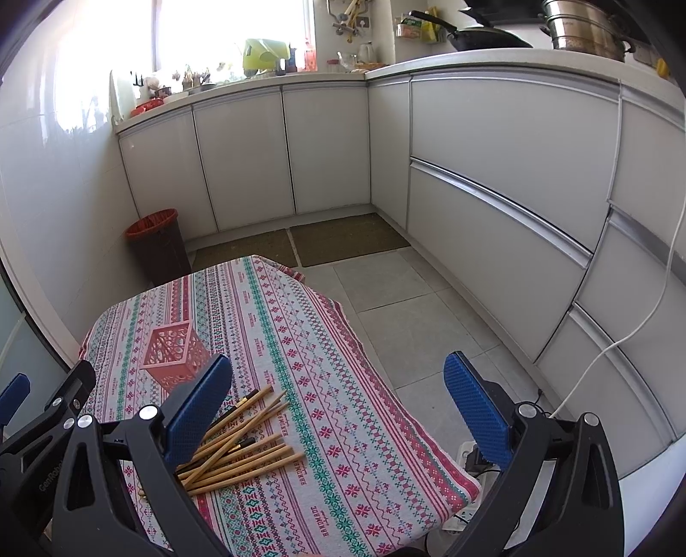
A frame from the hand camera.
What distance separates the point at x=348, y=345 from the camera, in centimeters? 41.4 centimeters
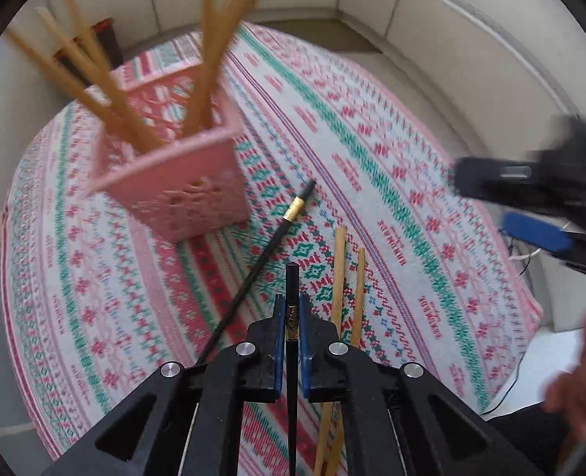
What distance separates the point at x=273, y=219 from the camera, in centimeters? 18.4 centimeters
